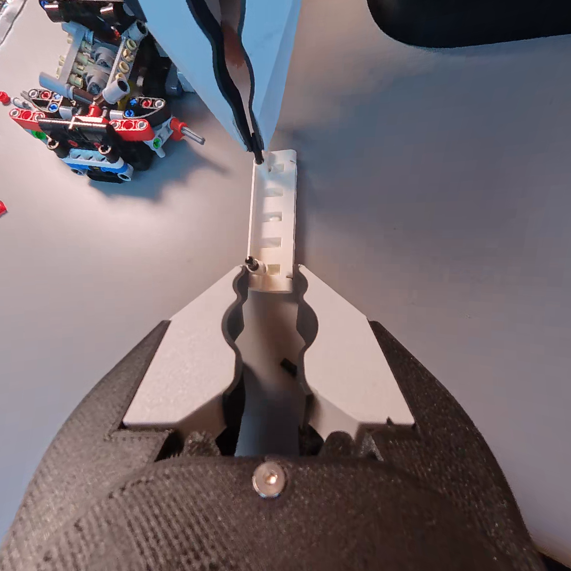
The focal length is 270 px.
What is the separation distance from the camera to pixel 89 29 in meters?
0.161

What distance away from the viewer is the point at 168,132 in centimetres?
16.6

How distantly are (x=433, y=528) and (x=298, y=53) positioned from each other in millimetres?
252

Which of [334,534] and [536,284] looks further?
[536,284]

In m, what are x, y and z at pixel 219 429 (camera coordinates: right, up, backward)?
(-0.018, -0.039, -0.071)

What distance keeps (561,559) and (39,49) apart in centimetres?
44.0

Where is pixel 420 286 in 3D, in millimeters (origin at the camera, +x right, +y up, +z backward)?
(74, -1, -155)

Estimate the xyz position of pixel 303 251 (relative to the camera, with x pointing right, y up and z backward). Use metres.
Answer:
(0.009, 0.019, -0.161)

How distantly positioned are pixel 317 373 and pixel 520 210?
16.6 centimetres

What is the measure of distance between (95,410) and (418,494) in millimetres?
71

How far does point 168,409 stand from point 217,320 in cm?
3.5

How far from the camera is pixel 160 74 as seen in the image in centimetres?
17.9

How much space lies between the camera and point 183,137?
18.2 centimetres

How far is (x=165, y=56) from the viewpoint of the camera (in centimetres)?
18.3

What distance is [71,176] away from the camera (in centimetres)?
17.6

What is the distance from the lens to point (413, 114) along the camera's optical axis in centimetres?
18.2

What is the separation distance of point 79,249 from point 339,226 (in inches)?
6.35

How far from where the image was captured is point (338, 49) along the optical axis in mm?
196

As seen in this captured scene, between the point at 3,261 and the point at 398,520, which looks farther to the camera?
the point at 3,261

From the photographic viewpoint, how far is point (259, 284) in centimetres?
14.9

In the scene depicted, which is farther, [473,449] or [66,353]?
[66,353]
